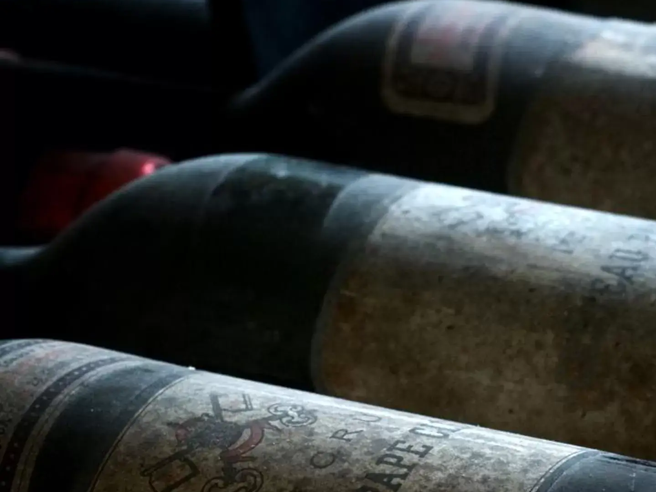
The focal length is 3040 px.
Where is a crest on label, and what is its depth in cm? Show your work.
Position in the image: (220, 450)
Endpoints: (152, 490), (300, 406)
Apparent size = √((300 − 152)² + (490 − 406)²) = 170 px
Actual size ≈ 3.3 cm
Depth = focal length × actual size ÷ apparent size = 3040 × 3.3 ÷ 170 = 59.0 cm
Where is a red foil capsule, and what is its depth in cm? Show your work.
Position in the image: (75, 186)
Endpoints: (19, 214), (156, 153)
Apparent size = √((156 − 19)² + (214 − 153)²) = 150 px
Actual size ≈ 3.9 cm
Depth = focal length × actual size ÷ apparent size = 3040 × 3.9 ÷ 150 = 79.0 cm
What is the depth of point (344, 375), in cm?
66.9
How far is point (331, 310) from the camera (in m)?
0.675
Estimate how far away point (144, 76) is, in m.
0.844
